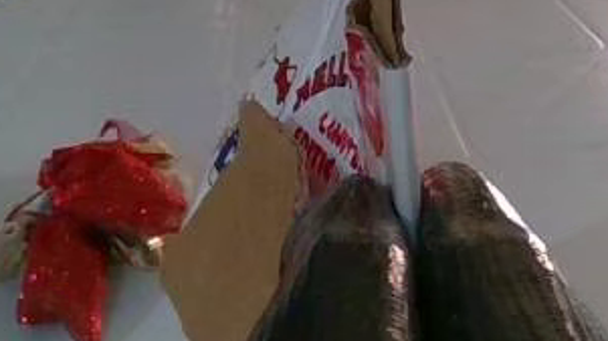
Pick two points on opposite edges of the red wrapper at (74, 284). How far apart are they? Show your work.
Physical span ≈ 2.6 cm
Endpoints: (22, 277), (108, 289)
Span in pixels = √((108 - 22)² + (289 - 277)²) = 87 px
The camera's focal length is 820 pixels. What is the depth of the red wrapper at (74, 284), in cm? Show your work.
Depth = focal length · physical span / span in pixels = 820 · 2.6 / 87 = 24.5 cm
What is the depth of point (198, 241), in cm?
16.2
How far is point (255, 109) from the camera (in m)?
0.160
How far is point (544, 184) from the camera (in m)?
0.355
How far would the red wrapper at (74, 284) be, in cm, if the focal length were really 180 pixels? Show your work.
Depth = focal length · physical span / span in pixels = 180 · 2.6 / 87 = 5.4 cm
